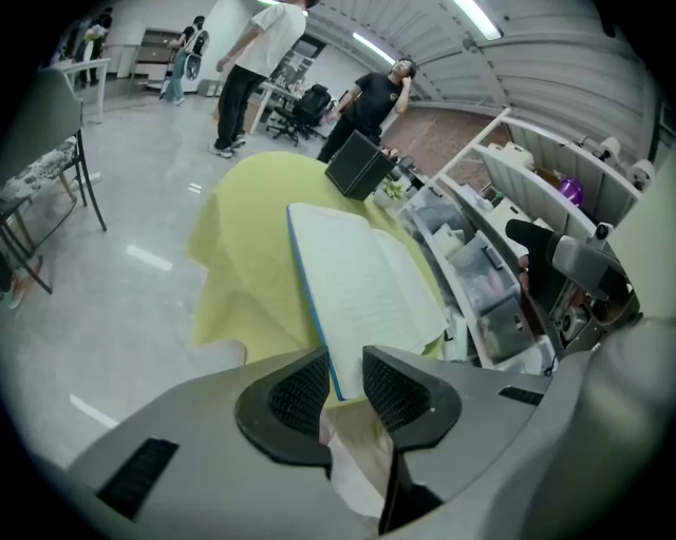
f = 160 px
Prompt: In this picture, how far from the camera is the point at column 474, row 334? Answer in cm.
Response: about 67.9 cm

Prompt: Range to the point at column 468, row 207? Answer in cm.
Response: about 107.8 cm

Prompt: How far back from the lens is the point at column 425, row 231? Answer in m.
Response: about 1.221 m

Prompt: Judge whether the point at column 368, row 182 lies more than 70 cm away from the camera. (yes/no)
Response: no

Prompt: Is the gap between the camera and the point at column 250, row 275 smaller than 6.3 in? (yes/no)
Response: yes

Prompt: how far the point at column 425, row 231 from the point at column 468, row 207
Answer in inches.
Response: about 17.3 in

